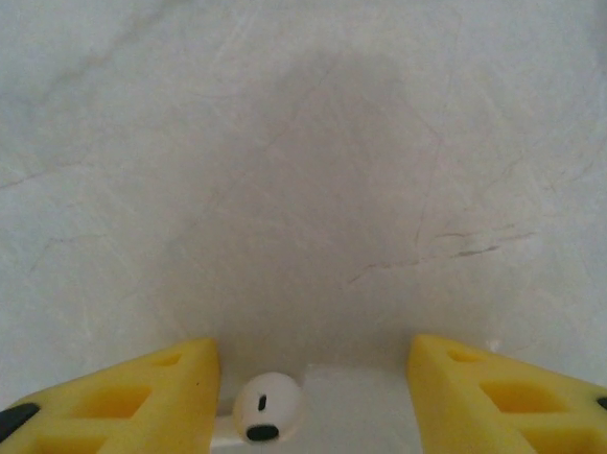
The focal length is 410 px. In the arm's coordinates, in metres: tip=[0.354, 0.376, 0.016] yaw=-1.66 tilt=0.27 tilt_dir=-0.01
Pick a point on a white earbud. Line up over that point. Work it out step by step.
White earbud: at (266, 416)
Going straight down, the gripper lands at: (314, 358)
Offset right in the picture: about -0.010 m
Offset up in the picture: about -0.009 m
Picture right, in the arm's axes = (cos(yaw), sin(yaw)) = (cos(-1.66), sin(-1.66)) = (-0.089, -0.996)
Picture up, in the arm's axes = (-sin(yaw), cos(yaw)) = (0.996, -0.089)
Move = offset right * picture right + offset up * picture up = -0.010 * (-0.089, -0.996) + (-0.009) * (0.996, -0.089) = (-0.008, 0.011) m
Target = tip + move = (0.354, 0.376) + (-0.008, 0.011) = (0.346, 0.387) m
Length of the move = sqrt((-0.008)^2 + 0.011^2) = 0.014 m
Already lined up (within 0.02 m)? 0.014 < 0.02, so yes
